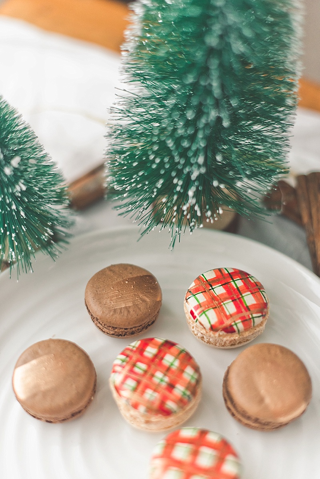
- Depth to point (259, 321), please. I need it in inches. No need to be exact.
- Roughly 13 inches from the viewpoint.
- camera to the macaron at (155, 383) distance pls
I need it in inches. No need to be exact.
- About 12 inches.
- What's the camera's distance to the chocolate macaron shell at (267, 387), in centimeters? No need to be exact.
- Approximately 31 centimeters.
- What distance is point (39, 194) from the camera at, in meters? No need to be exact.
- 0.35 meters, roughly.
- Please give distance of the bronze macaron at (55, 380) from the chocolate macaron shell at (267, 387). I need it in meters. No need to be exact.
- roughly 0.11 meters
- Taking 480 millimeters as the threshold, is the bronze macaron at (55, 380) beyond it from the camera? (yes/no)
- No
